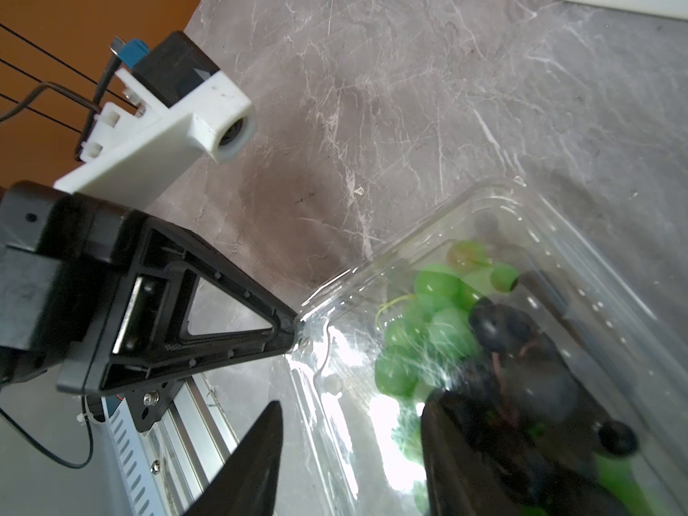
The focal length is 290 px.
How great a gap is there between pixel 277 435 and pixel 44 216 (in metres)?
0.094

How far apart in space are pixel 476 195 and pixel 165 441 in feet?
1.039

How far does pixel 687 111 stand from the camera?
137 millimetres

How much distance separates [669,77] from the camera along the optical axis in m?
0.143

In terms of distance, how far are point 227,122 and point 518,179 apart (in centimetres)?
16.2

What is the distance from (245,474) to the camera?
67 mm

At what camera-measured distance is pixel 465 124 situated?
19.0 cm

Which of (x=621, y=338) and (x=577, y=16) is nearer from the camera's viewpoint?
(x=621, y=338)

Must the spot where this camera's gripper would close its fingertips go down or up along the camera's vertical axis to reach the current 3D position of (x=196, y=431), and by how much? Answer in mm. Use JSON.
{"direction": "down", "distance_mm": 87}

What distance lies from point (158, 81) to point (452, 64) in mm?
185

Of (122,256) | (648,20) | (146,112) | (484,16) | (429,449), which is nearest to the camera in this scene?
(429,449)

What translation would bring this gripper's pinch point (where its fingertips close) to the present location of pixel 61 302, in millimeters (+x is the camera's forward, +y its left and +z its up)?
(1, 95, 35)

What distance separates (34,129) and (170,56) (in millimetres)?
472

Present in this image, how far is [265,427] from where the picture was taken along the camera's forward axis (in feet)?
0.270

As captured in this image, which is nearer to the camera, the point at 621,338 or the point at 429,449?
the point at 429,449

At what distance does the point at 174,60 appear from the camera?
132 millimetres

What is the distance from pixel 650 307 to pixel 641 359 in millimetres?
23

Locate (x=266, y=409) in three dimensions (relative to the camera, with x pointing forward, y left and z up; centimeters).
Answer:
(9.0, 2.3, -4.3)

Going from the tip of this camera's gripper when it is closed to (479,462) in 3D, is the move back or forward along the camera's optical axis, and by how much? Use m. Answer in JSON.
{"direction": "back", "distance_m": 0.028}

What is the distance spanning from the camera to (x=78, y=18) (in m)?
0.386

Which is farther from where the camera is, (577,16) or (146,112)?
(577,16)

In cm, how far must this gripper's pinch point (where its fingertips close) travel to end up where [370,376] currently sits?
9.3

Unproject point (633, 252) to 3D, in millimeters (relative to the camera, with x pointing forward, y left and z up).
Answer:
(137, -142, 3)

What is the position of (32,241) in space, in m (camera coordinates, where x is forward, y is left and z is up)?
(0.089, 0.094, 0.005)

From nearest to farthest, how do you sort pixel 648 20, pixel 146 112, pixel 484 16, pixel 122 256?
1. pixel 122 256
2. pixel 146 112
3. pixel 648 20
4. pixel 484 16

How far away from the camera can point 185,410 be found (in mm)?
261

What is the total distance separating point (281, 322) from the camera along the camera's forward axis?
5.33 inches
